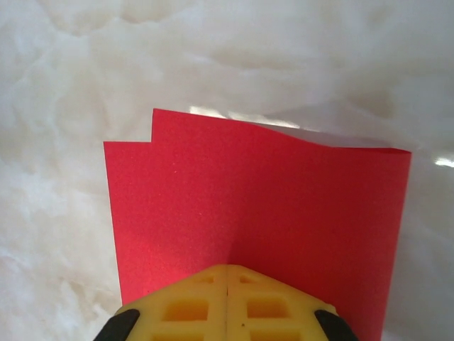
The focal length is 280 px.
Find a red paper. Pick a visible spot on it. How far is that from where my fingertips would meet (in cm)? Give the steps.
Where the fingertips would meet: pixel (229, 279), depth: about 9.3 cm
Red paper: pixel (220, 191), depth: about 8.7 cm
Forward = object depth - fingertip depth = 8.7 - 9.3 = -0.6 cm
Right of the fingertips: about -0.3 cm
Down from the fingertips: about -3.0 cm
Total distance = sqrt(forward^2 + right^2 + down^2) = sqrt((-0.6)^2 + (-0.3)^2 + (-3.0)^2) = 3.1 cm
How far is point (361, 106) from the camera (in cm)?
6.8
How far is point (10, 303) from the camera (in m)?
0.158
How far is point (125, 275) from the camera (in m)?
0.114
